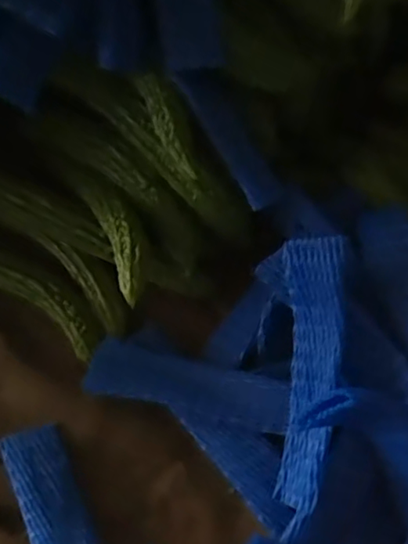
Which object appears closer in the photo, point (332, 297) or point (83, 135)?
point (332, 297)

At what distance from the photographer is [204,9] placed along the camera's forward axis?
515mm

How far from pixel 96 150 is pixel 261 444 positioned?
33.1 cm

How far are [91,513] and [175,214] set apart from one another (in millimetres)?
295

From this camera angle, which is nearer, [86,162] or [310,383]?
[310,383]

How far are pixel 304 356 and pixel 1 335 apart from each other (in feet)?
1.053

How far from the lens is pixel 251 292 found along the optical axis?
644 millimetres

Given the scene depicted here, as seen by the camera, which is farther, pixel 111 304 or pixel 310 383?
pixel 111 304

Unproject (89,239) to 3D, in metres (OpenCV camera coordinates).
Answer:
(-0.115, -0.033, 0.625)

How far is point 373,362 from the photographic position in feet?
1.783

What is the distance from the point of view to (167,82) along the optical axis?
54.5 centimetres

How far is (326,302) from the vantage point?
52.5cm

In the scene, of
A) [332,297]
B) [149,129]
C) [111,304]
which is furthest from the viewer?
[111,304]

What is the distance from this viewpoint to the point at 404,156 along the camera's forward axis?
63.2 centimetres

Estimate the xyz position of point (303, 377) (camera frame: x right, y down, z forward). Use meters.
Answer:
(0.090, 0.096, 0.544)

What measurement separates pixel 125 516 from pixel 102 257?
0.256 meters

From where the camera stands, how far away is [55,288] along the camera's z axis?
637 mm

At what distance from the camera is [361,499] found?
54.2 centimetres

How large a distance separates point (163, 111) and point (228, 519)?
0.379 metres

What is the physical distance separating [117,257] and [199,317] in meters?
0.138

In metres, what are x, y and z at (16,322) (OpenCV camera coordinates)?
(-0.199, 0.055, 0.659)

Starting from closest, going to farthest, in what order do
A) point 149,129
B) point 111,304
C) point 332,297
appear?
point 332,297, point 149,129, point 111,304

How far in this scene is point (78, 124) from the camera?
2.035 ft
